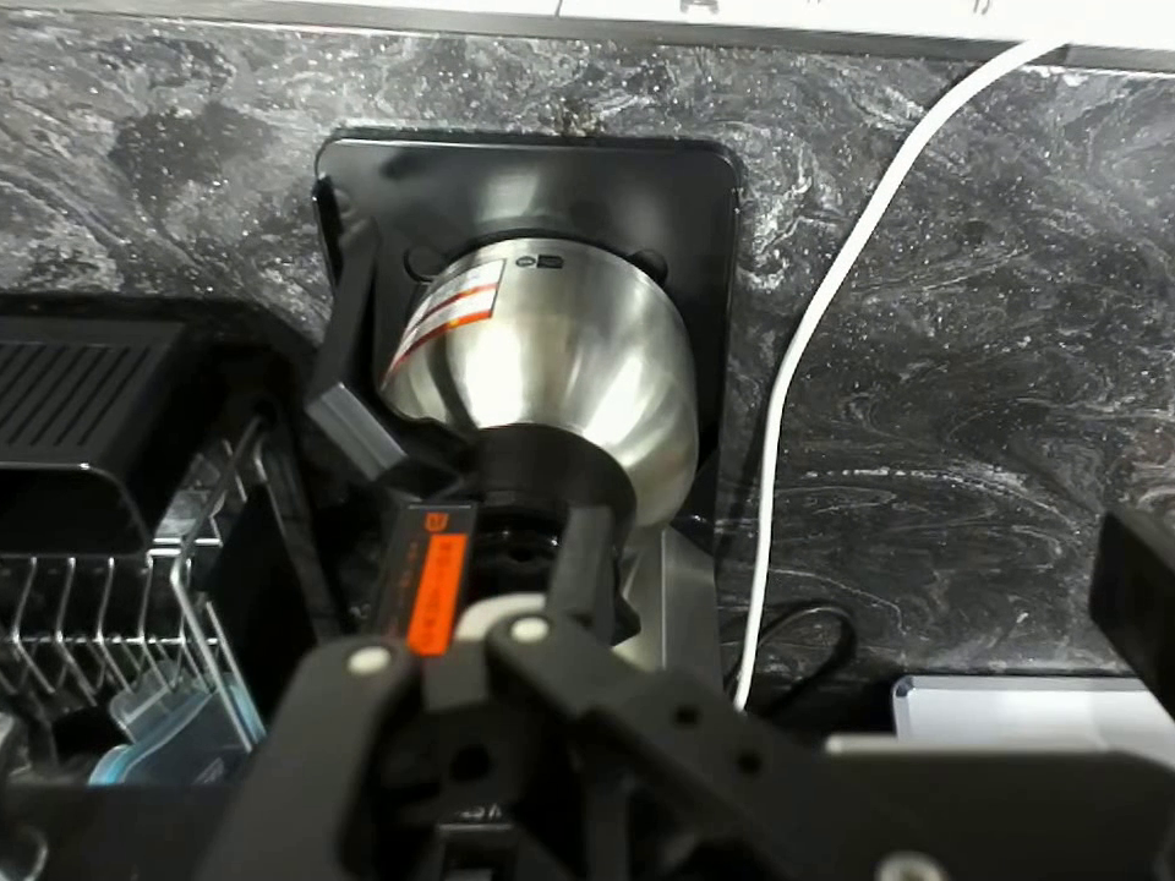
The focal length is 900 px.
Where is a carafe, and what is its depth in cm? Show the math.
Location: (558, 355)
Endpoints: (419, 304), (698, 443)
Size in the image = √((698 − 419)² + (443 − 304)²) = 312 px
Real size ≈ 16.1 cm
Distance = focal length × real size ÷ size in the image = 900 × 16.1 ÷ 312 = 46.4 cm
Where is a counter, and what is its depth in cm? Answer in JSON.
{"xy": [1053, 367], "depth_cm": 58.1}
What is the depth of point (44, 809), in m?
0.205
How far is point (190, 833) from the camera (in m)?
0.206
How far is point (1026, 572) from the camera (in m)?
0.711
